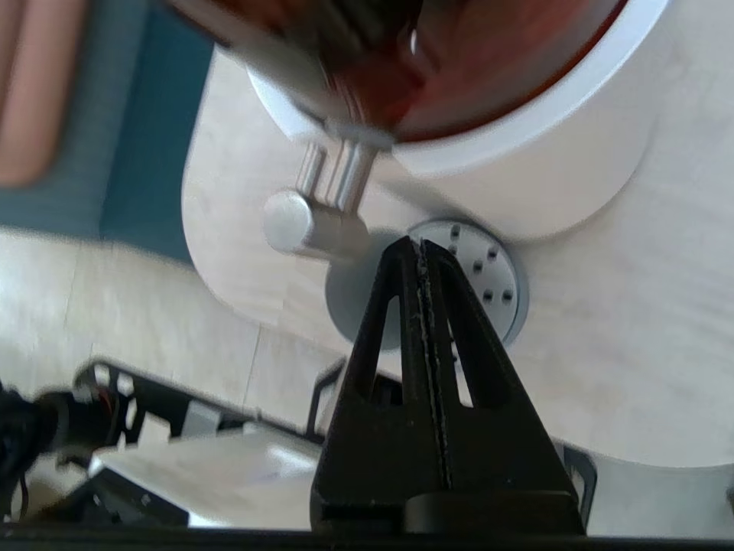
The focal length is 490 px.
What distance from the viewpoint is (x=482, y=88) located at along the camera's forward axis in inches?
6.76

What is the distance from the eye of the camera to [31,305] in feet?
6.820

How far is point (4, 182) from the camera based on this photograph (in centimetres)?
95.5

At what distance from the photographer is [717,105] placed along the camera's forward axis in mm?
349

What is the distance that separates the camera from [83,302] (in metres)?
1.915

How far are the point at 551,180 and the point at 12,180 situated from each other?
1070mm

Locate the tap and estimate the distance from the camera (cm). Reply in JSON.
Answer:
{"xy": [316, 218], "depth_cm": 19.3}

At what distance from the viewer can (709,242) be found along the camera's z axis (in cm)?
34.6

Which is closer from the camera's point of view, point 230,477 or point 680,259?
point 680,259

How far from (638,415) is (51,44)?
1147mm

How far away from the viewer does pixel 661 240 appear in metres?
0.360

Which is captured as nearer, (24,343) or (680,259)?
(680,259)

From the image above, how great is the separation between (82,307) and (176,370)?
562 millimetres

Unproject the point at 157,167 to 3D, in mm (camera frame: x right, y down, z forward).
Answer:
(-461, -237, 1086)

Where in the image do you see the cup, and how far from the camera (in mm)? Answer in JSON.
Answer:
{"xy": [346, 298], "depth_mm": 320}

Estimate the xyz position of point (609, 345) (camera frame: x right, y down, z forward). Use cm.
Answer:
(18.6, 5.4, 37.3)

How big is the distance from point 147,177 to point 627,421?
1.056 m

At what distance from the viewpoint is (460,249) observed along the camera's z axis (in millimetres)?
382

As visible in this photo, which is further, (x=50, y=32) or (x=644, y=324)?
(x=50, y=32)
